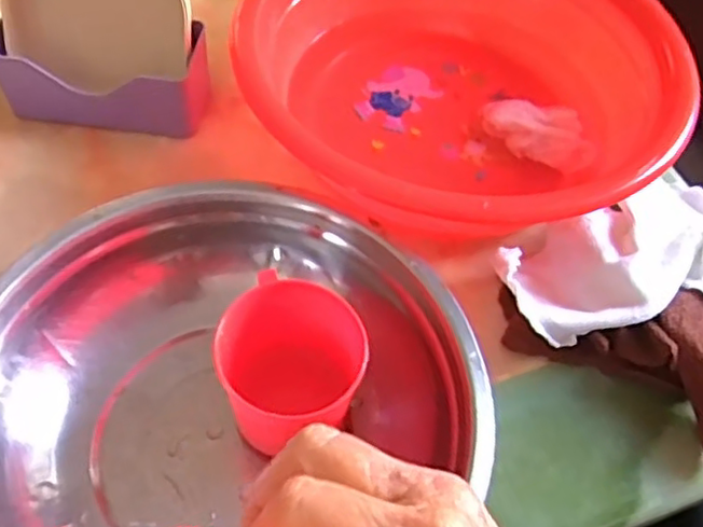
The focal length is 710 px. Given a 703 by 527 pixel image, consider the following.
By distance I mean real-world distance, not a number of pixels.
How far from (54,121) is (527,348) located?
14.96 inches

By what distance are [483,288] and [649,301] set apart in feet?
0.33

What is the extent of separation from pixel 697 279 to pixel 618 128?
0.393 ft

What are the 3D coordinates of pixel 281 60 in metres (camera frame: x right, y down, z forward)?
(-0.050, -0.145, 0.499)

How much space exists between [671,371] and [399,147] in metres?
0.23

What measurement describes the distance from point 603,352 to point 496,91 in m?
0.23

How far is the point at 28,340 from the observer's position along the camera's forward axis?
0.39m

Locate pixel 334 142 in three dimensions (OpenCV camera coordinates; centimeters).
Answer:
(-1.2, -8.9, 51.7)

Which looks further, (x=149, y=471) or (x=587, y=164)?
(x=587, y=164)

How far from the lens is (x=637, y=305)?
1.360 ft

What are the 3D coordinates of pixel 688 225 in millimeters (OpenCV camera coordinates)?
(213, -24, 452)

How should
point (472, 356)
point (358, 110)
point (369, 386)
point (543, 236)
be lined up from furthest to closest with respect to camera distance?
point (358, 110) > point (543, 236) > point (369, 386) > point (472, 356)

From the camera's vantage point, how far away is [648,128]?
468 millimetres

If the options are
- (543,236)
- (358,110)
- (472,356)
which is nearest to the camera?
(472,356)

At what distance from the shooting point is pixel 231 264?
1.417 ft

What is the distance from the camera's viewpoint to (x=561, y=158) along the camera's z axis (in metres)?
0.51

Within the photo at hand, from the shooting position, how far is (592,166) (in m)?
0.50

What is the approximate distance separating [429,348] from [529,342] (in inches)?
2.94

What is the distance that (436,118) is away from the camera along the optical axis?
0.54 m

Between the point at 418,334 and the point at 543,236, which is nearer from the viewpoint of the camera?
the point at 418,334

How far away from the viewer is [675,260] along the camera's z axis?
0.44 metres

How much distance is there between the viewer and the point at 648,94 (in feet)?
1.58

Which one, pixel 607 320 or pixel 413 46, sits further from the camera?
pixel 413 46
